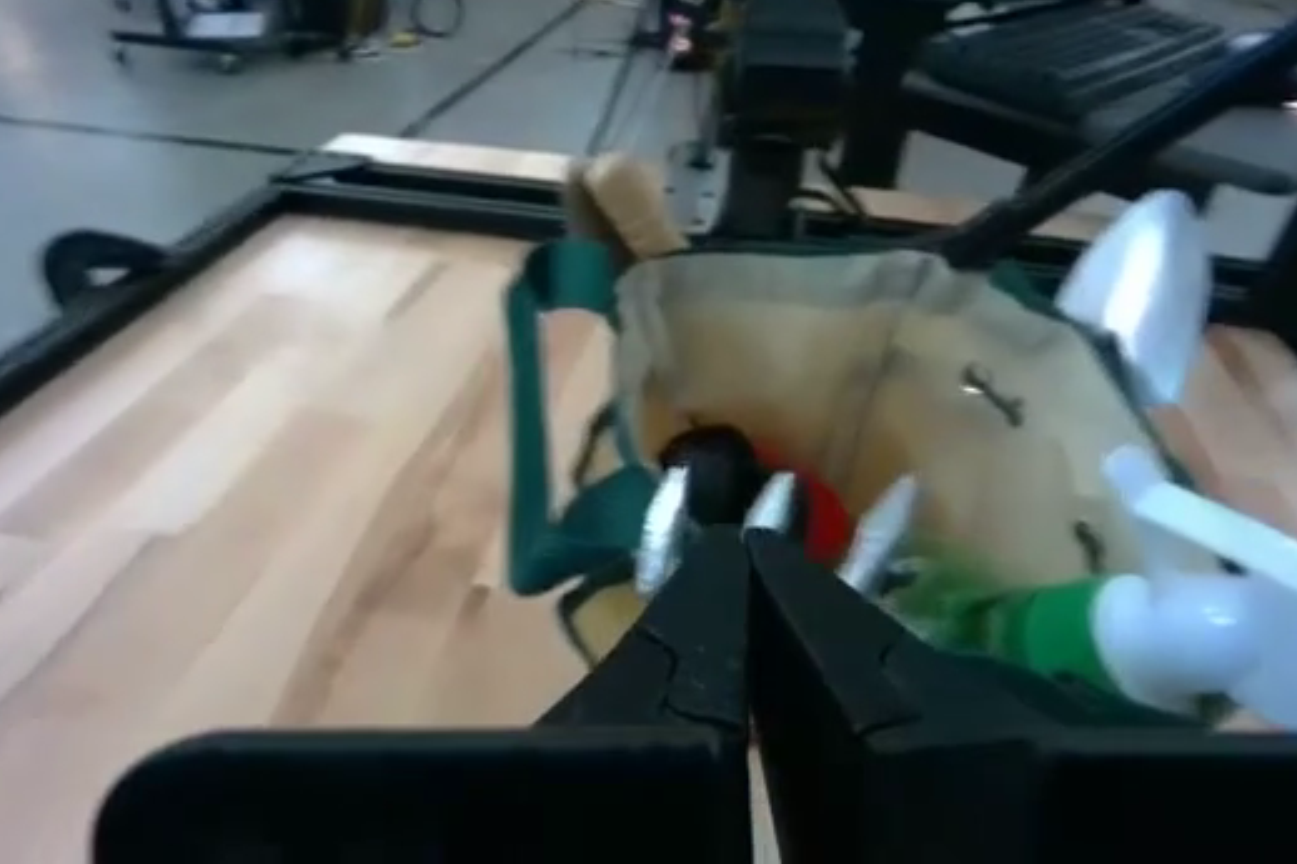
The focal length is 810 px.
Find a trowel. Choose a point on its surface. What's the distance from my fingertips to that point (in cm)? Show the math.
Where the fingertips would meet: at (746, 563), depth ≈ 11.0 cm
Trowel: at (1132, 291), depth ≈ 23.9 cm
Forward = object depth - fingertip depth = 23.9 - 11.0 = 12.9 cm
Right of the fingertips ≈ 12.7 cm
Down from the fingertips ≈ -5.7 cm
Straight-line distance = √(forward² + right² + down²) = √(12.9² + 12.7² + (-5.7)²) = 19.0 cm
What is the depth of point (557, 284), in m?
0.26
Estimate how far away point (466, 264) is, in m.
0.57
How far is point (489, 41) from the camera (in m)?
4.45
